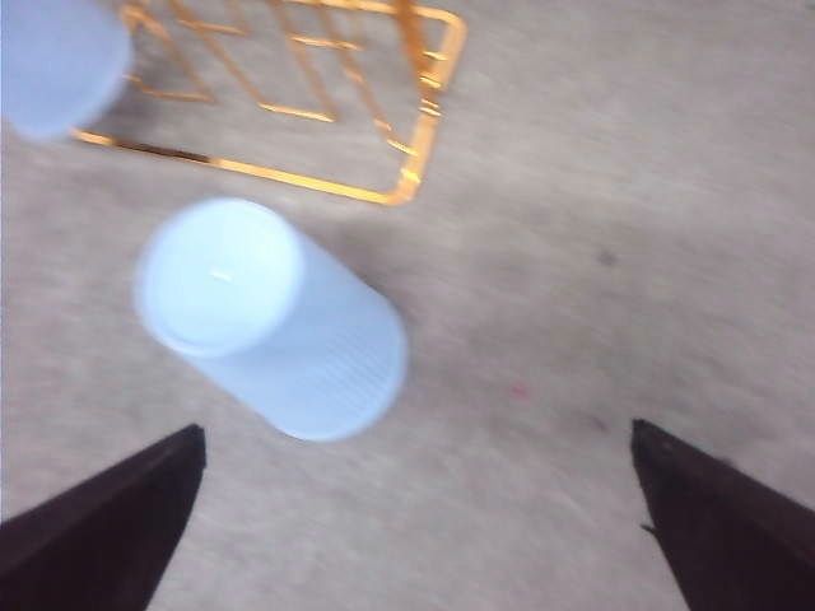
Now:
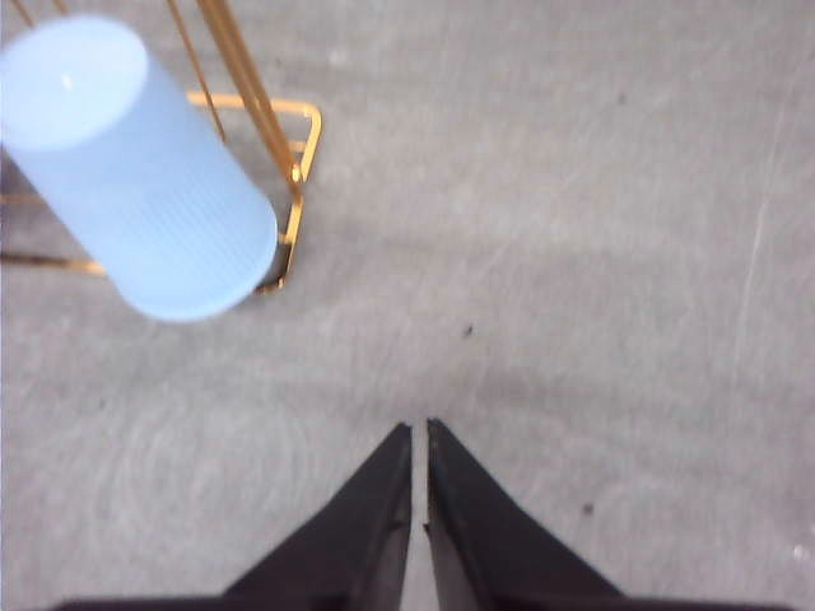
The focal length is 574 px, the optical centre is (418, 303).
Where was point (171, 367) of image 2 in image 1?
hidden
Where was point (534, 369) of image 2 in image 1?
[679, 304]
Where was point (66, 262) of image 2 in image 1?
[207, 159]
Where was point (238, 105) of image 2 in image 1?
[382, 9]
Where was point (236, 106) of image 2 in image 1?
[380, 9]
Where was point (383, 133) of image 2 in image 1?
[529, 40]
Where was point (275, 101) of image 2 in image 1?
[416, 4]
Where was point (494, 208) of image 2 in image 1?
[649, 126]
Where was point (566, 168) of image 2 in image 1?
[737, 87]
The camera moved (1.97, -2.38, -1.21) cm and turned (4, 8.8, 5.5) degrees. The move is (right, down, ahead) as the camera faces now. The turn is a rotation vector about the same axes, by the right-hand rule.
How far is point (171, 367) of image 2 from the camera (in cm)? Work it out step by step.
Same point in image 1: hidden, so can't triangulate
Depth ≈ 30.8 cm
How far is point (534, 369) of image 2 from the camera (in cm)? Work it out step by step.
Same point in image 1: (679, 304)
Lens distortion: small
With the camera's turn undone = (679, 304) rotated by (-4, -8.8, -5.5) degrees = (580, 323)
Shift in x = 580 − 534 = 46 px
Pixels from centre = 580 − 418 = 162 px
Depth = (focal length × move right − pixels from centre × move ahead) / shift = (574 × 1.97 − 162 × (-1.21)) / 46 = (1130.78 − (-196.02)) / 46 = 1326.8 / 46 = 28.8 cm
